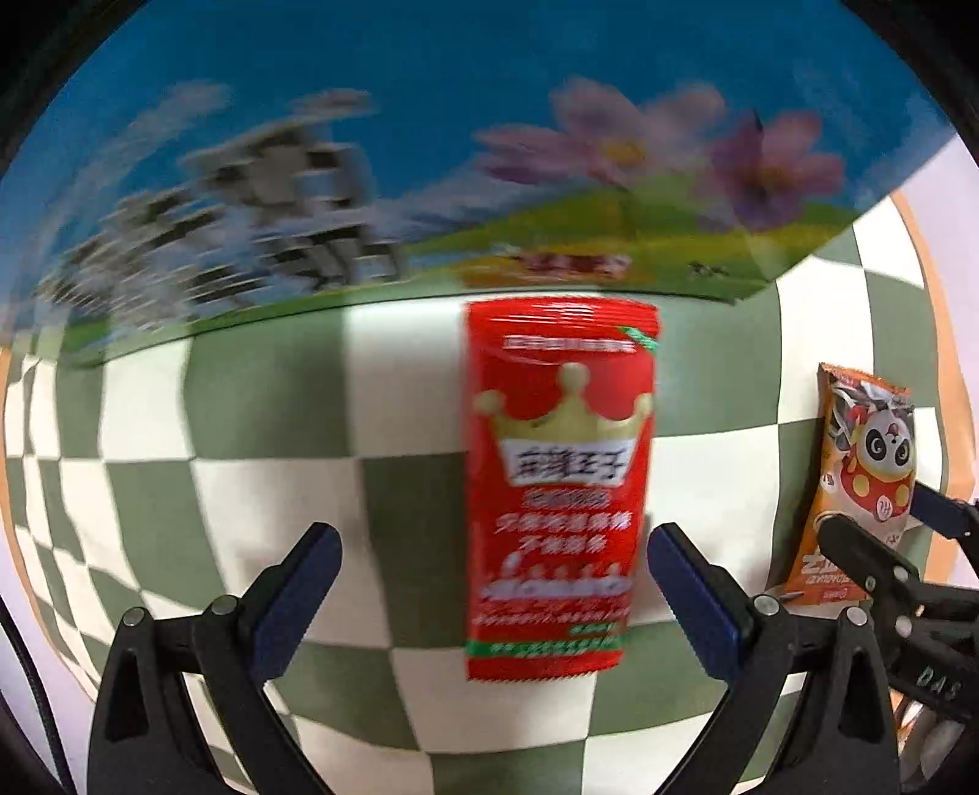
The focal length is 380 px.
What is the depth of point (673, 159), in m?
0.053
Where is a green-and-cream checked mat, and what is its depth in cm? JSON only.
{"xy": [276, 490], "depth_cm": 11.3}
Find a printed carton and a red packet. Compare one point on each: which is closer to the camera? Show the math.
Printed carton: pixel (429, 110), depth ≈ 4.4 cm
Red packet: pixel (554, 490), depth ≈ 9.9 cm
Depths: 4.4 < 9.9
Answer: printed carton
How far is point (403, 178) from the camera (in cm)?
6.0
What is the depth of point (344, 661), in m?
0.116
